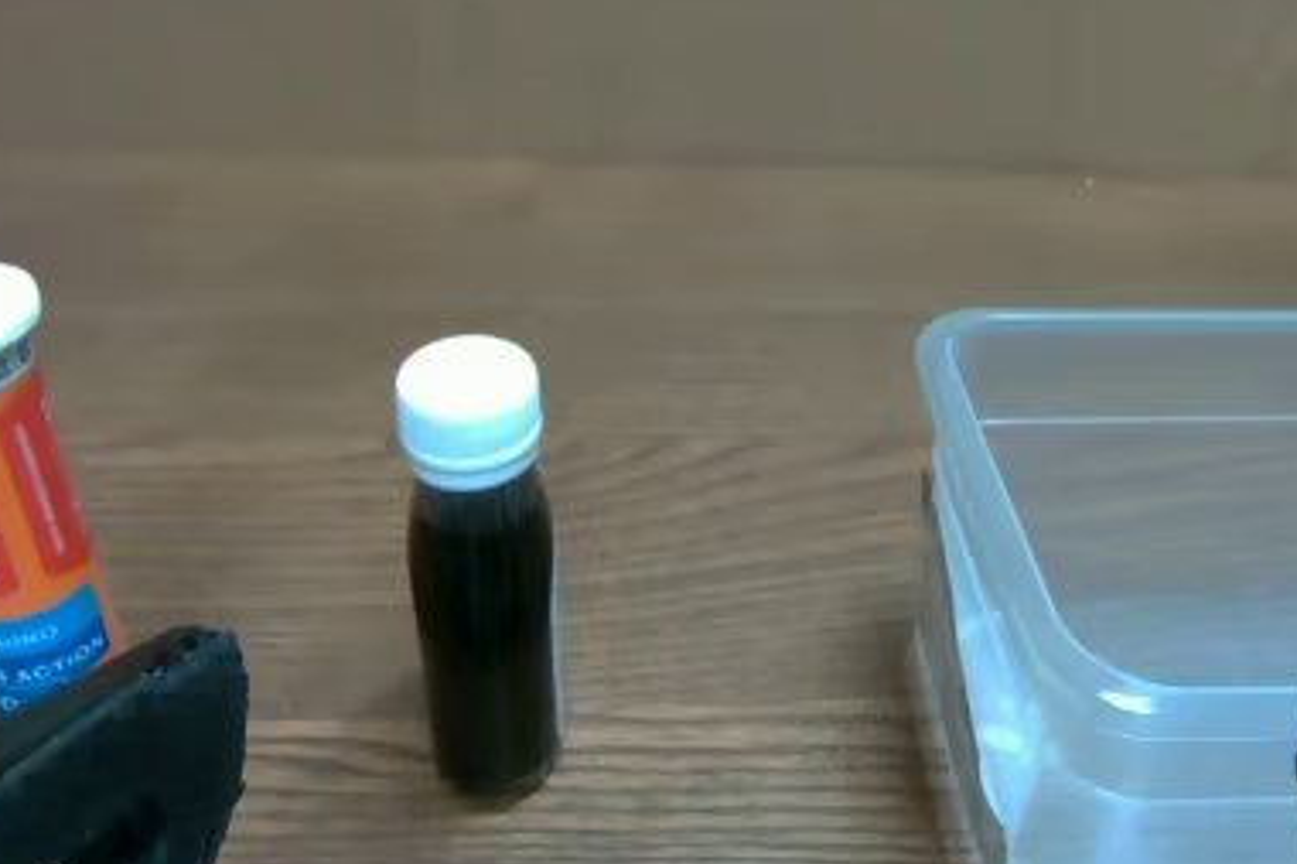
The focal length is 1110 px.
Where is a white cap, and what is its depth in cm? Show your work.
Position in the image: (469, 380)
Edge pixels: (397, 413), (540, 413)
Size in the image = 540 - 397 = 143 px
True size ≈ 2.9 cm
Distance = focal length · true size / size in the image = 1110 · 2.9 / 143 = 22.5 cm
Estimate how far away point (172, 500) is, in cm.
35.6
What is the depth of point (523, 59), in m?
0.584
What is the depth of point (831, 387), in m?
0.437
